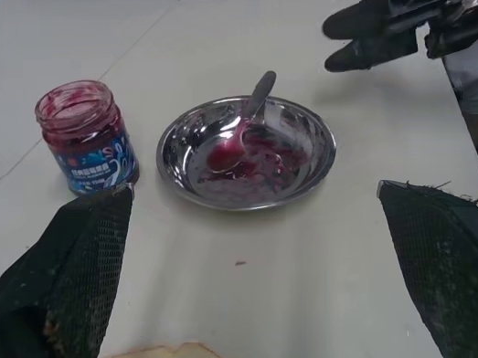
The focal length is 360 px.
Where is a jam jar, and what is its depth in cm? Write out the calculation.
Pixel: (79, 120)
Endpoints: (51, 149), (123, 125)
Size in pixels = √((123 − 51)² + (149 − 125)²) = 76 px
Real size ≈ 5.1 cm
Distance = focal length × real size / size in pixels = 360 × 5.1 / 76 = 24.2 cm
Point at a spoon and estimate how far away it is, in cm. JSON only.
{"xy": [224, 156], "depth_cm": 29.9}
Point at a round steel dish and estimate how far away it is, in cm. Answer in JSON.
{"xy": [269, 181], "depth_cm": 27.6}
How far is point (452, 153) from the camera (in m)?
0.289
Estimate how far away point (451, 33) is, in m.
0.246
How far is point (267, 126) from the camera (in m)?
0.311
